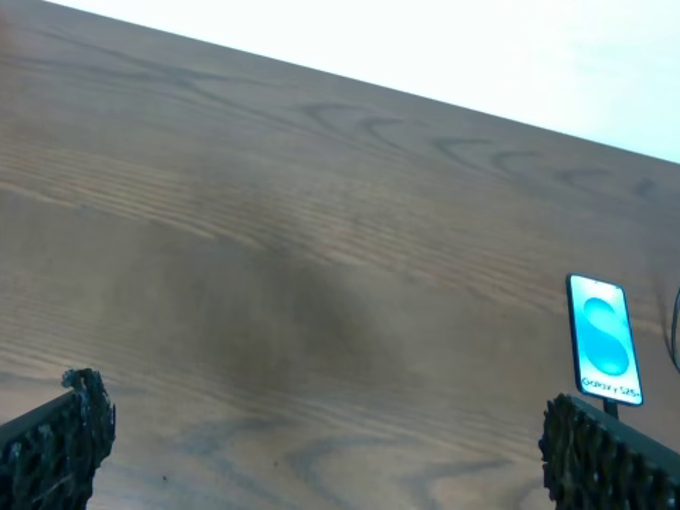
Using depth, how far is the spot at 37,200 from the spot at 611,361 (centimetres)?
approximately 68.1cm

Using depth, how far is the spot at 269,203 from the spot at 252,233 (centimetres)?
approximately 5.0cm

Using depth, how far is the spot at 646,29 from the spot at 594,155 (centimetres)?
approximately 19.2cm

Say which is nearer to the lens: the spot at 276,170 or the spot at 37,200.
the spot at 37,200

